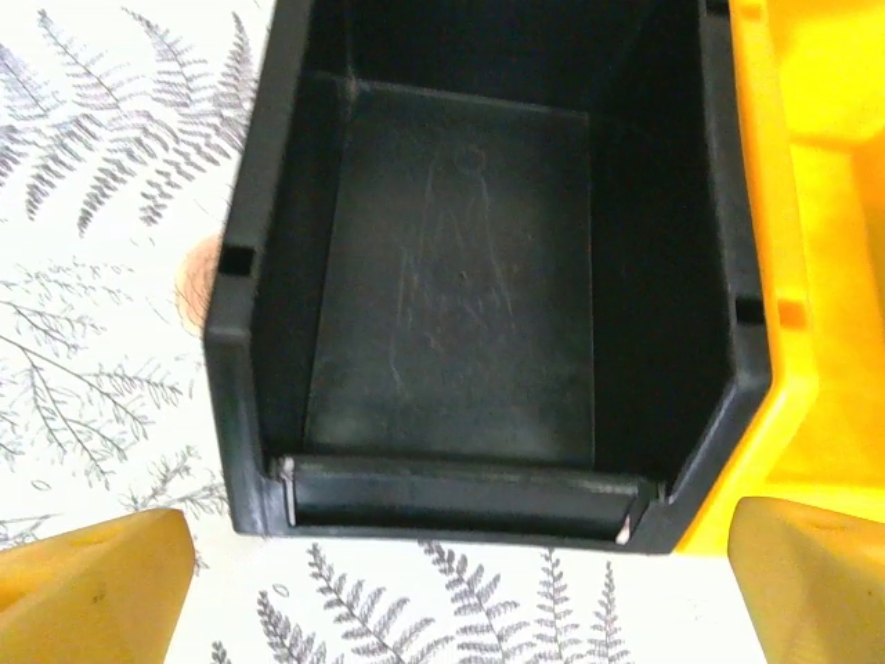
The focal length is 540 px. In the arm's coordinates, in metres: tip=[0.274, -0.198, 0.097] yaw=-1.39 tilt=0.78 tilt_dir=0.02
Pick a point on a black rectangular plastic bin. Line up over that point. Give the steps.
Black rectangular plastic bin: pixel (487, 324)
Going straight down, the gripper lands at: (427, 522)
Error right in the image ≈ 0.025 m
Error up in the image ≈ 0.066 m
Image right, in the arm's axes = (cos(yaw), sin(yaw)) = (cos(-1.39), sin(-1.39)) = (0.180, -0.984)
Image up, in the arm's axes = (-sin(yaw), cos(yaw)) = (0.984, 0.180)
Move = error right × image right + error up × image up = 0.025 × (0.180, -0.984) + 0.066 × (0.984, 0.180) = (0.069, -0.013) m
Goal = tip + move = (0.274, -0.198) + (0.069, -0.013) = (0.343, -0.211) m
Distance to move = √(0.069² + (-0.013)²) = 0.070 m
Lined up before the move (within 0.02 m)? 0.070 ≥ 0.02, so no
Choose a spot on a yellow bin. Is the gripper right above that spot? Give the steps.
Yellow bin: pixel (809, 56)
Going straight down, the gripper lands at: (427, 522)
Error right in the image ≈ 0.142 m
Error up in the image ≈ 0.161 m
Image right, in the arm's axes = (cos(yaw), sin(yaw)) = (cos(-1.39), sin(-1.39)) = (0.180, -0.984)
Image up, in the arm's axes = (-sin(yaw), cos(yaw)) = (0.984, 0.180)
Move = error right × image right + error up × image up = 0.142 × (0.180, -0.984) + 0.161 × (0.984, 0.180) = (0.184, -0.111) m
Goal = tip + move = (0.274, -0.198) + (0.184, -0.111) = (0.458, -0.309) m
Distance to move = √(0.184² + (-0.111)²) = 0.215 m
Lined up (within 0.02 m)? 0.215 ≥ 0.02, so no
